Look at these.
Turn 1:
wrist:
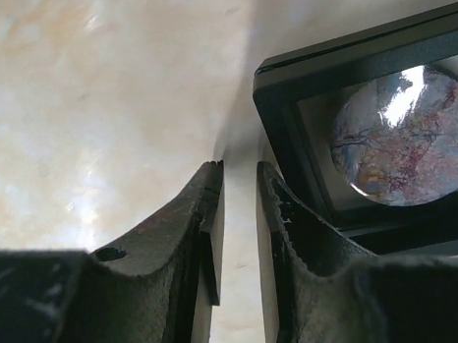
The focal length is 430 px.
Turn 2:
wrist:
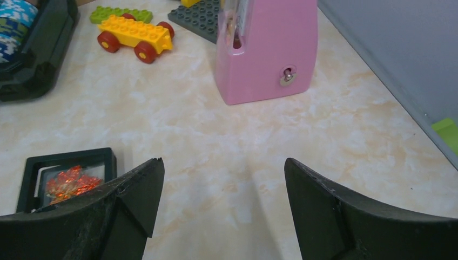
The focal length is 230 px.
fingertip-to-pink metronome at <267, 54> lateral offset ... 0.042 metres right.
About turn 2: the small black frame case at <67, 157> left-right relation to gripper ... Left.
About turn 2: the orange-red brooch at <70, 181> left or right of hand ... Left.
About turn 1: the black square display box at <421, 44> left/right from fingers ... 0.047 metres right.
